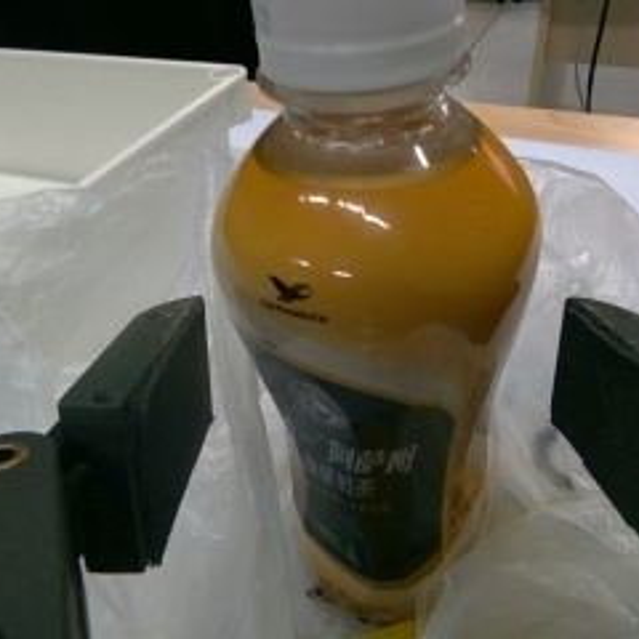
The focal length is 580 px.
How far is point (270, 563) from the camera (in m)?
0.176
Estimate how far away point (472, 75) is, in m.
2.230
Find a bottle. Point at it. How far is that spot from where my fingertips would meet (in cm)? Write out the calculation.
Where the fingertips would meet: at (396, 352), depth: about 11.2 cm
Bottle: at (382, 267), depth: about 7.2 cm
Forward = object depth - fingertip depth = 7.2 - 11.2 = -4.0 cm
Right of the fingertips: about -0.5 cm
Down from the fingertips: about -1.3 cm
Distance = sqrt(forward^2 + right^2 + down^2) = sqrt((-4.0)^2 + (-0.5)^2 + (-1.3)^2) = 4.2 cm
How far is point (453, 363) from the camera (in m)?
0.085
